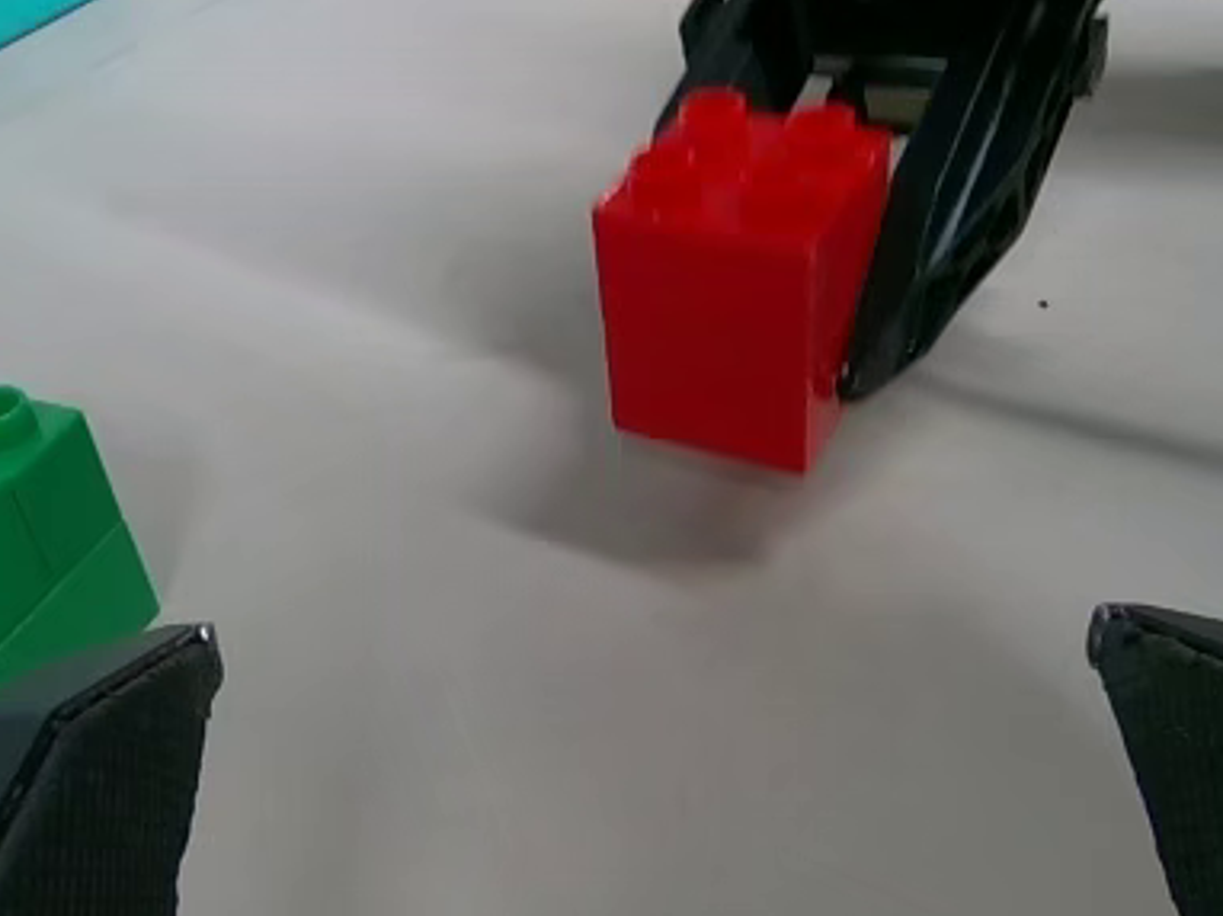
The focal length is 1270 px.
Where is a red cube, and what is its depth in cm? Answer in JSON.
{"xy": [734, 232], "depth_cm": 15.1}
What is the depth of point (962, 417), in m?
0.199
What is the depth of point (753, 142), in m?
0.164
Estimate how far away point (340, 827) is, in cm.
14.9
